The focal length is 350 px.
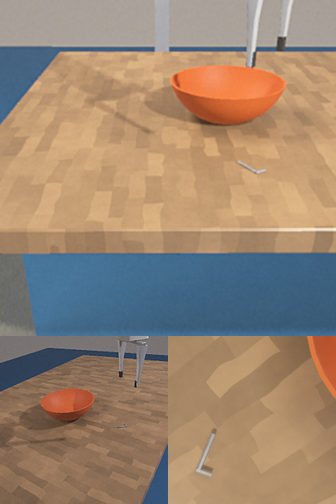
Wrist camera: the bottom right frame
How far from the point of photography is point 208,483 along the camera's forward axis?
0.294 meters

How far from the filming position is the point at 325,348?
10.62 inches

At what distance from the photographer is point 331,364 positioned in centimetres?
27.0

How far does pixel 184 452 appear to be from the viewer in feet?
0.932

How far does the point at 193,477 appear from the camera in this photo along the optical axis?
29.0 cm

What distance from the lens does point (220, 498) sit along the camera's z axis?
0.299 metres
